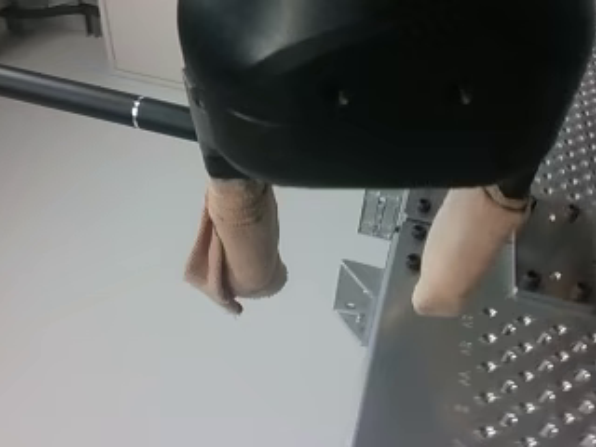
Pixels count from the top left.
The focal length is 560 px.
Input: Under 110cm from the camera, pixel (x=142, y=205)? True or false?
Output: False.
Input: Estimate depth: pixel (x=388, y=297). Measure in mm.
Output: 339
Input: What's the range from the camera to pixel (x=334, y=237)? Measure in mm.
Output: 1483
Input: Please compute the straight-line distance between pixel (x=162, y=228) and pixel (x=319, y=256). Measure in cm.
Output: 40.2
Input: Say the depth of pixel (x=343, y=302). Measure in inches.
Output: 15.6
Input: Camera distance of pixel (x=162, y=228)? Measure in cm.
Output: 144.9
